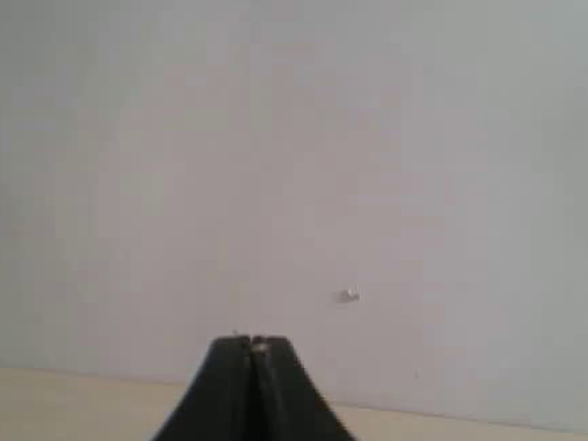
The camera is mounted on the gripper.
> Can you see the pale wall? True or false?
true
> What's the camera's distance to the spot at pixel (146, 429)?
The range from the camera to the spot at pixel (146, 429) is 24.1 inches.
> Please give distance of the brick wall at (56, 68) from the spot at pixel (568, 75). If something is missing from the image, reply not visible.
not visible
